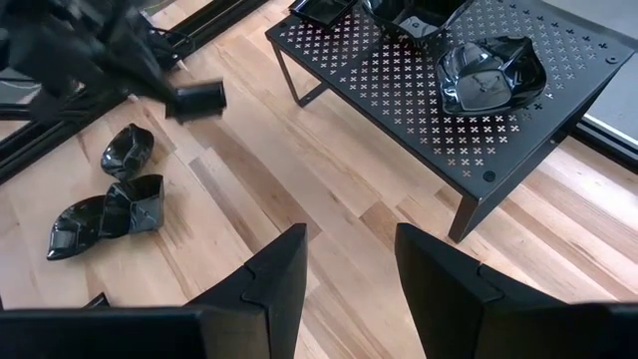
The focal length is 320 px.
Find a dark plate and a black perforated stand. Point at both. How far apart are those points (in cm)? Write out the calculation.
Dark plate: pixel (329, 15), depth ~ 36.6 cm
Black perforated stand: pixel (481, 151), depth ~ 28.1 cm
Difference in the image plane ~ 20.9 cm
Depth difference = 36.6 - 28.1 = 8.5 cm
Total distance = sqrt(difference in the image plane**2 + depth difference**2) = sqrt(20.9**2 + 8.5**2) = 22.6 cm
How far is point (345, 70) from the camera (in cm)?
35.2
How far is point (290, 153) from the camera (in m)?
0.480
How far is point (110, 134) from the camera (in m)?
0.566
